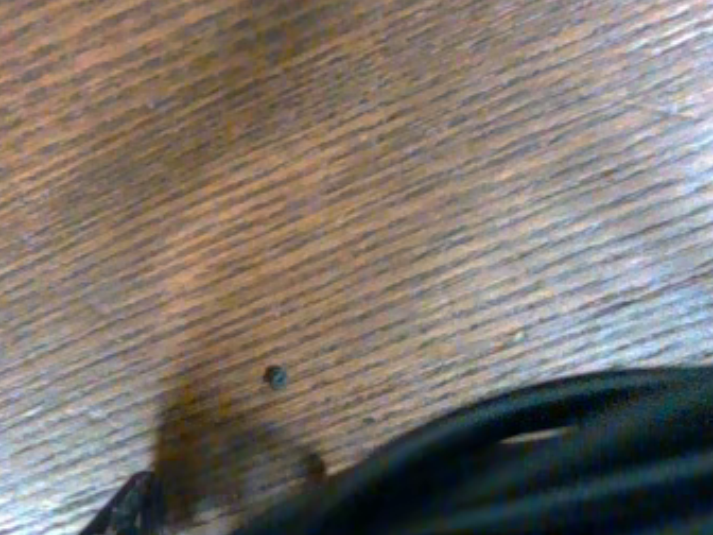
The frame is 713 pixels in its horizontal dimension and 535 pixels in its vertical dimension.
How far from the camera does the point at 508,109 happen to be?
0.089 meters

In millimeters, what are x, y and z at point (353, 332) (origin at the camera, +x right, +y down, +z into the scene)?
(-1, 9, 94)

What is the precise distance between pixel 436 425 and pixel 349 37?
0.053 m

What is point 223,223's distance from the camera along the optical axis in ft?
0.290

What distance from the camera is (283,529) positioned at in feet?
0.323

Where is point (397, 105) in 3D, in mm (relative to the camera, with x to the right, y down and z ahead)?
(5, -20, 88)

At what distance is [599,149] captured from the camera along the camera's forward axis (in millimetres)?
92

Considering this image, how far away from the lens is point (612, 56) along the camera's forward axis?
3.52 inches

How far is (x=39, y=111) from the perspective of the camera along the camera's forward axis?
8.3 centimetres

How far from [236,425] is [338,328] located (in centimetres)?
2.0

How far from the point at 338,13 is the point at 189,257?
0.036 meters

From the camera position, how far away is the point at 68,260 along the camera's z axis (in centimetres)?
8.7

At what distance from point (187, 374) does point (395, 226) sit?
34 mm

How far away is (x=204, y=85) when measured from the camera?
0.084m

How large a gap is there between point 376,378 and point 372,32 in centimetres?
4.5

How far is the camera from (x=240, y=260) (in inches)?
3.53

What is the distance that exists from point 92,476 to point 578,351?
2.74 inches

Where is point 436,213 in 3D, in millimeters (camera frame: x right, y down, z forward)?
(10, -7, 91)
